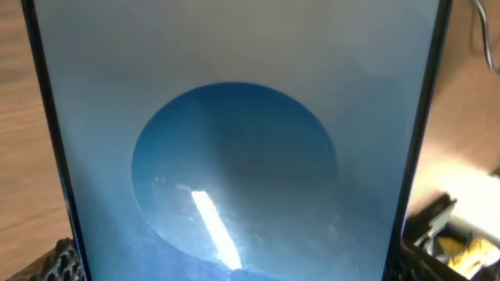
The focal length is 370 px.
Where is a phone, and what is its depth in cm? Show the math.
Position in the image: (236, 39)
Edges: (49, 127), (422, 127)
Apparent span = 422 − 49 = 373 px
Physical span ≈ 7.6 cm
Distance from the camera = focal length × physical span / apparent span = 370 × 7.6 / 373 = 7.5 cm
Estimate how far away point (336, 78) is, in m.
0.071
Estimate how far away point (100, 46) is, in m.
0.070
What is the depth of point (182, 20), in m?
0.069
